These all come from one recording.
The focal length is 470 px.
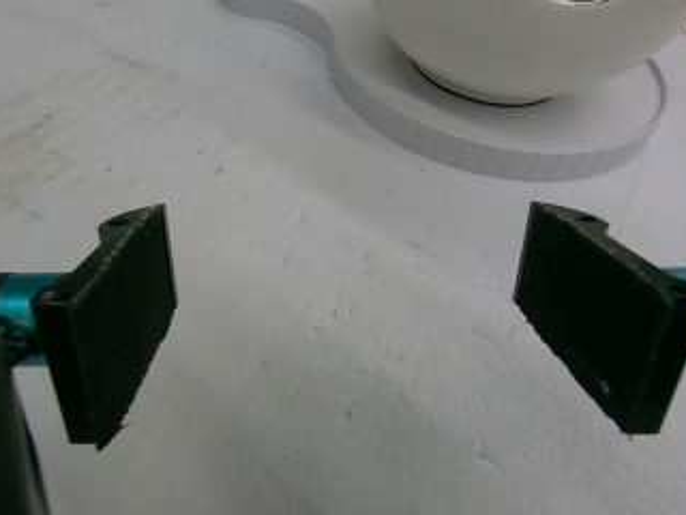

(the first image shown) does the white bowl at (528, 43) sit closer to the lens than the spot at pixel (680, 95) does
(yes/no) yes
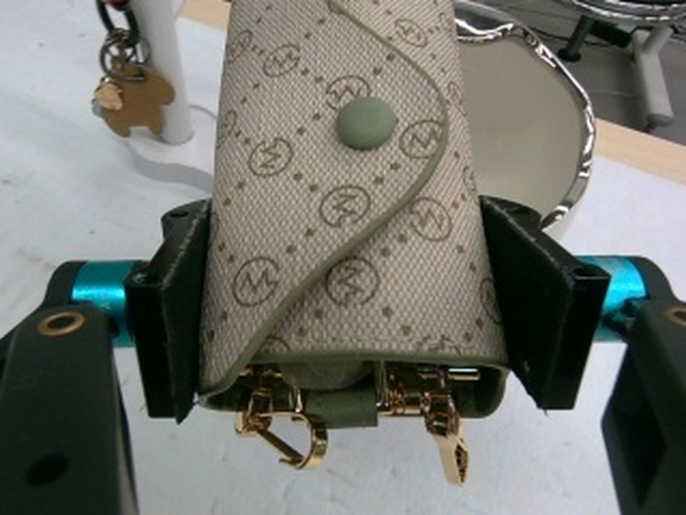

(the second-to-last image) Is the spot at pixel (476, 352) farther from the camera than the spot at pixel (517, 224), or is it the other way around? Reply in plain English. Probably the spot at pixel (517, 224).
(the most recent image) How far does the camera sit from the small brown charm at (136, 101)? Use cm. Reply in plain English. It's about 24.6 cm away.
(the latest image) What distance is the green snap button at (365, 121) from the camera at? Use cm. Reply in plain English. The green snap button at (365, 121) sits about 9.1 cm away.
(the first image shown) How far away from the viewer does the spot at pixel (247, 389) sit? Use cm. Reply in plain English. The camera is 13.2 cm from the spot at pixel (247, 389).
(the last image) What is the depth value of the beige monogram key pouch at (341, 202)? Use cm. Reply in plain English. Depth: 8.9 cm.
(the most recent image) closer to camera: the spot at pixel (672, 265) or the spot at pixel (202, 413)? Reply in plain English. The spot at pixel (202, 413) is closer to the camera.
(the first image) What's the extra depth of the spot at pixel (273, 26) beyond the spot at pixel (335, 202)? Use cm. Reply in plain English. The gap is 8.4 cm.
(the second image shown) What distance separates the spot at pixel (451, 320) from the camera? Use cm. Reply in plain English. 8.6 cm.
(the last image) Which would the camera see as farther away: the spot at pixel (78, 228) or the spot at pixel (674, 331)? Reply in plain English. The spot at pixel (78, 228), I'd say.
